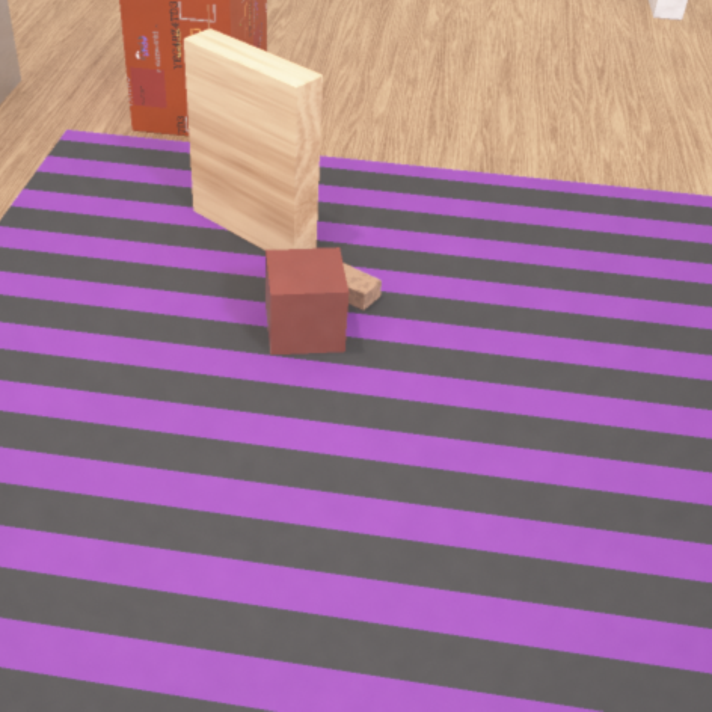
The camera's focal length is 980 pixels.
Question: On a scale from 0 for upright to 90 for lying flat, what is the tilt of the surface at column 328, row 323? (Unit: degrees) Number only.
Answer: 0

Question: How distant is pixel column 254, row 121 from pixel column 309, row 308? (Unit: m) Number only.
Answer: 0.12

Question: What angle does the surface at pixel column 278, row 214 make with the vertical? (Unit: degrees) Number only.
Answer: 0

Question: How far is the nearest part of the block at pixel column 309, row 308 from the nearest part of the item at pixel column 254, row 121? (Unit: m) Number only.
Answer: 0.04

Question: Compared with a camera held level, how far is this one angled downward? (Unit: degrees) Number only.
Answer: 41

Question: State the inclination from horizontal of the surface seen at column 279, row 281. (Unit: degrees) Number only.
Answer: 0

